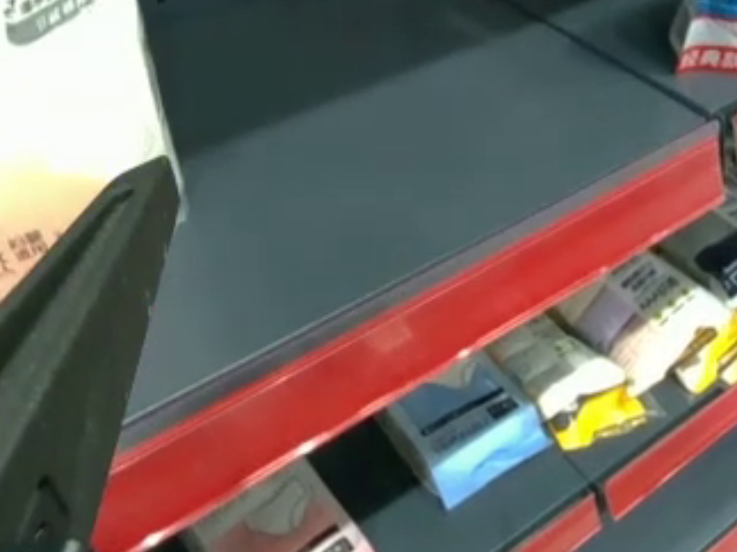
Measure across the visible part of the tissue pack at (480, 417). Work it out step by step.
Physical span ≈ 12.5 cm
Endpoints: (409, 464), (520, 392)
Span in pixels = √((520 − 409)² + (464 − 392)²) = 132 px
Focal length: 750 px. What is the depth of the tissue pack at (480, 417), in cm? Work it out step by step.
Distance from the camera = focal length × physical span ÷ span in pixels = 750 × 12.5 ÷ 132 = 71.0 cm
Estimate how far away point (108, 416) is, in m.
0.098
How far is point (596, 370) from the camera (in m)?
0.744
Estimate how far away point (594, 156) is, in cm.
39.3
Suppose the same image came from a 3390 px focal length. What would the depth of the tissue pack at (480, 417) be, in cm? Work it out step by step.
Distance from the camera = focal length × physical span ÷ span in pixels = 3390 × 12.5 ÷ 132 = 321.0 cm
